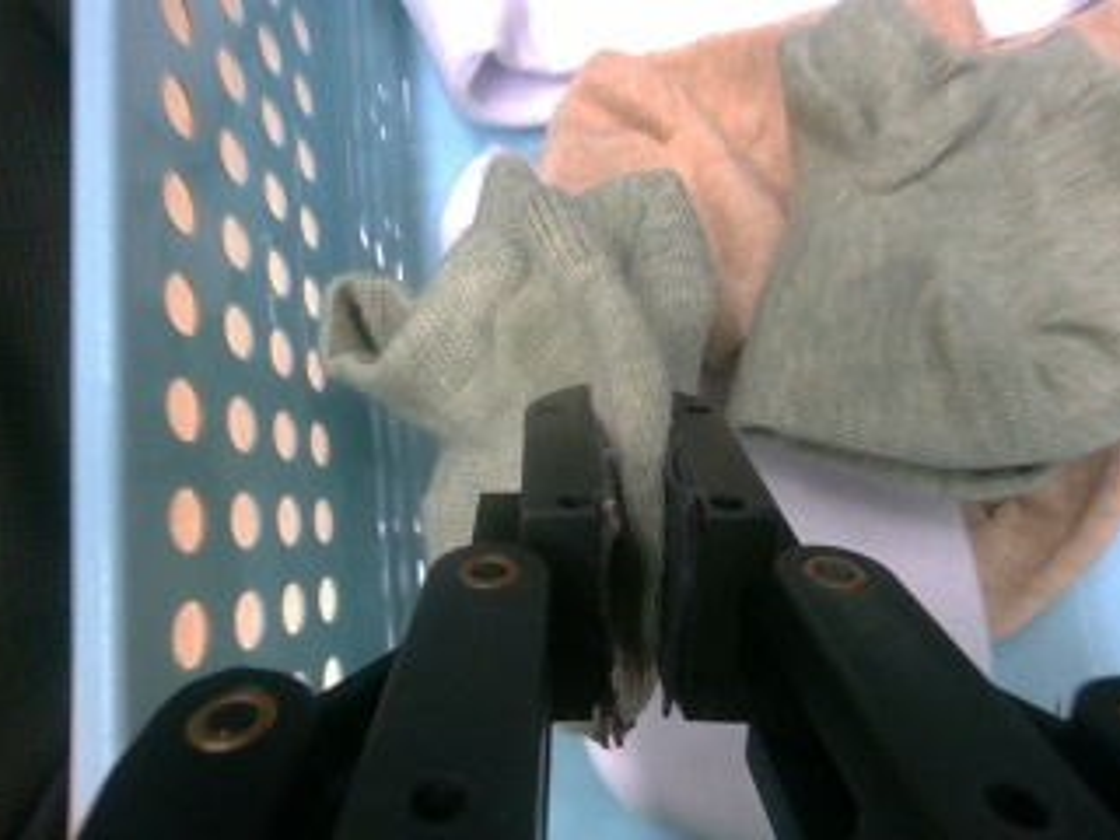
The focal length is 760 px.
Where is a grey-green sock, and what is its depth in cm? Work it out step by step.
Position in the image: (981, 330)
Edge pixels: (955, 495), (1017, 54)
Size in the image = sqrt((1017 - 955)^2 + (495 - 54)^2) = 445 px
Real size ≈ 7.6 cm
Depth = focal length * real size / size in the image = 760 * 7.6 / 445 = 13.0 cm
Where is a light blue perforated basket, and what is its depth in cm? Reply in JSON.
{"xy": [278, 145], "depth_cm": 14.4}
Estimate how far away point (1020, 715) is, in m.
0.05
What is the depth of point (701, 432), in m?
0.09
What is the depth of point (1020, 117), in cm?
12.8
